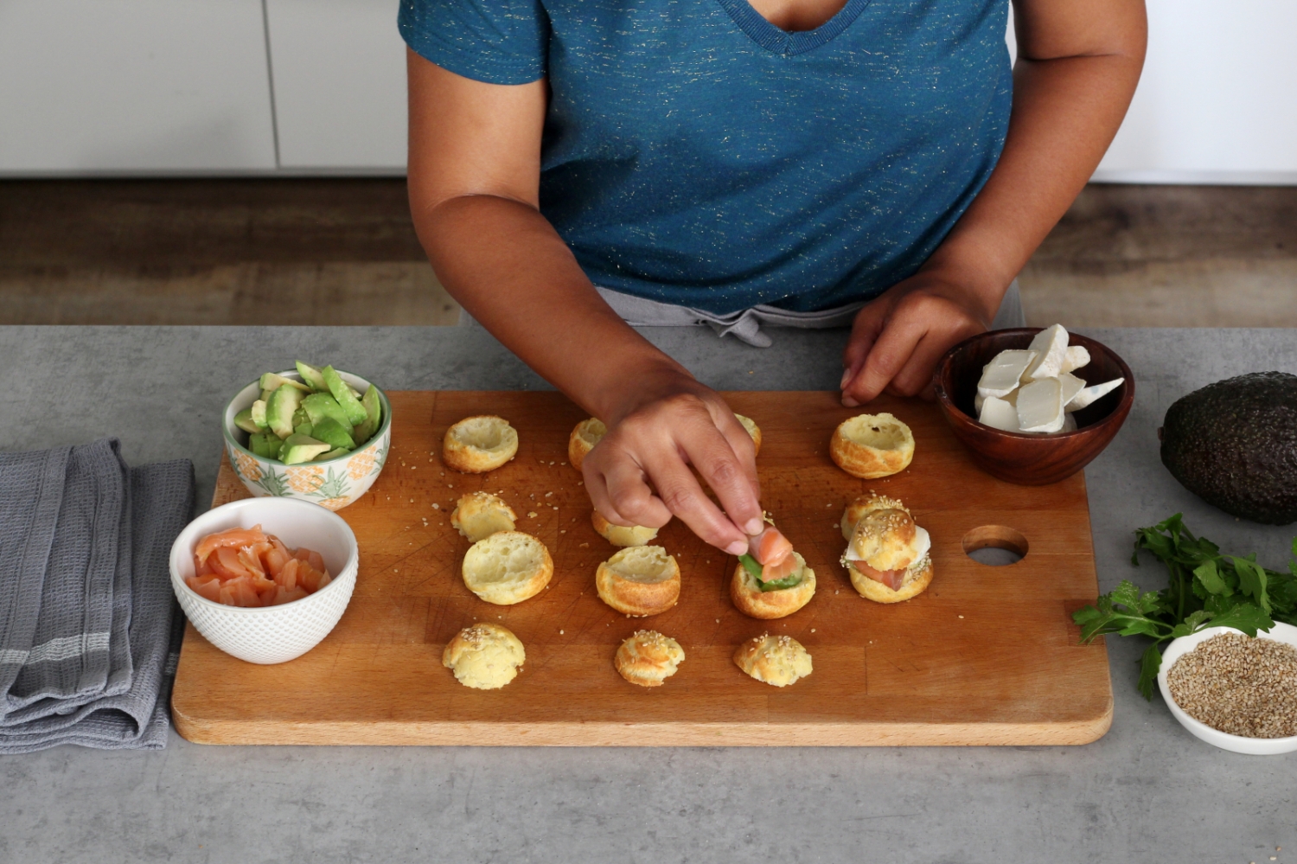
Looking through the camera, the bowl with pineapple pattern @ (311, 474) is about 43.0 in away.
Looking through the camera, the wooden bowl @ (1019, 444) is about 43.4 in away.
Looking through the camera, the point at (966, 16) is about 47.2 in away.
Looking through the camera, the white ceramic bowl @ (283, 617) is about 39.7 in away.
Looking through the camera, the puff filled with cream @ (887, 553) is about 41.8 in away.
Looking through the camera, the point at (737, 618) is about 42.2 in away.
